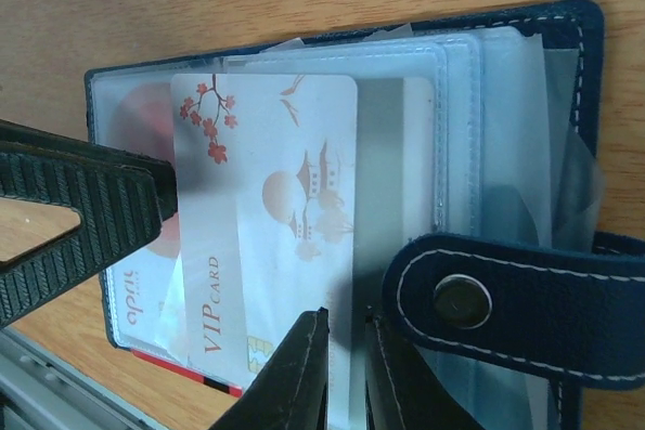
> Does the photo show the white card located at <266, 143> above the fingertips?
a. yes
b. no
a
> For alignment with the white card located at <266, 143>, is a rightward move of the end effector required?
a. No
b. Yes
a
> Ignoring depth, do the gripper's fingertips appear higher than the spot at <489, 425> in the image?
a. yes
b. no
a
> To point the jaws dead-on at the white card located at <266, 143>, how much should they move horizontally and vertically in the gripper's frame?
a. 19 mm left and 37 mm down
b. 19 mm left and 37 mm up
b
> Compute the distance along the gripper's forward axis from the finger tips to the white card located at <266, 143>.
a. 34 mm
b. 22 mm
b
